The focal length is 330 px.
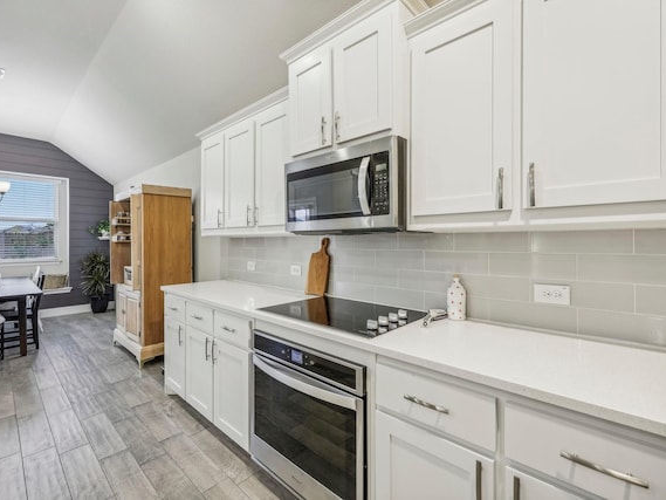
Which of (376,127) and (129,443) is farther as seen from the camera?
(129,443)

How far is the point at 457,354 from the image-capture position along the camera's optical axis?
1.19 meters

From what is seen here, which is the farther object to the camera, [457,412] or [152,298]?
[152,298]

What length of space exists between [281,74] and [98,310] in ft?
18.8

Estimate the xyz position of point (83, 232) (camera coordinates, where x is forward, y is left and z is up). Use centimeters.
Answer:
(599, 464, 33)

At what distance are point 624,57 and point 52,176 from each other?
7.54m

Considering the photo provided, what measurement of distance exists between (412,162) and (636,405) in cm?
114

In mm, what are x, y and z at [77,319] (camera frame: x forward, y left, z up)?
(5505, 4369, -1180)

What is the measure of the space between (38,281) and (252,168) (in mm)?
4181

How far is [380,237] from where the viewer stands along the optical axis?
2.08m

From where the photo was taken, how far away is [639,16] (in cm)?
104

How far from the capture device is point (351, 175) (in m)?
1.69

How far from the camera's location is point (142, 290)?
349cm

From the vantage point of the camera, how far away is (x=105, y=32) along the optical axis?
9.62 feet

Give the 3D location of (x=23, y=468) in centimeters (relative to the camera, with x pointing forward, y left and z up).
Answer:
(193, 186, -132)

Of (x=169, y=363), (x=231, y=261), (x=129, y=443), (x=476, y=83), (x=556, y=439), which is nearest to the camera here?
(x=556, y=439)

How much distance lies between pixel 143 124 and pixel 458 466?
15.1 feet

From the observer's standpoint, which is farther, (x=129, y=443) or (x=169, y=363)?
(x=169, y=363)

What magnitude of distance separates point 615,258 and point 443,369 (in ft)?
2.87

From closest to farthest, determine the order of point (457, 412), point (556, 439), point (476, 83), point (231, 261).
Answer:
1. point (556, 439)
2. point (457, 412)
3. point (476, 83)
4. point (231, 261)

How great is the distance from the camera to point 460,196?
4.62 ft

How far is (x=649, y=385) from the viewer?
965 mm

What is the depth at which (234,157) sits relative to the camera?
8.71ft
